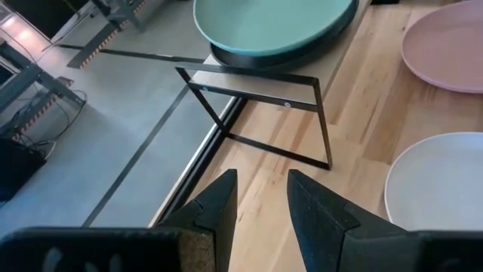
Query: What is the separation between the fingertips and the white plate at x=433, y=193? I need it in centimeters. Digits only.
Result: 29.7
Query: Along the direction of approach, how far does the mint green plate at x=253, y=27 lie ahead of the tips? I need it in centimeters. Digits only.
Result: 24.6
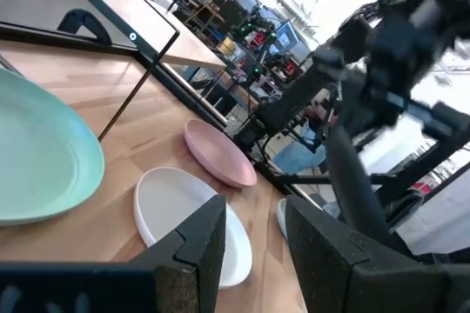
Query: What is the separation between the fingertips and the mint green plate at x=30, y=162? I need it in centimeters. Digits only.
Result: 27.3
Query: Along the direction of approach, how far does the white plate at x=171, y=194 lie ahead of the tips? I need it in centimeters. Digits only.
Result: 26.8
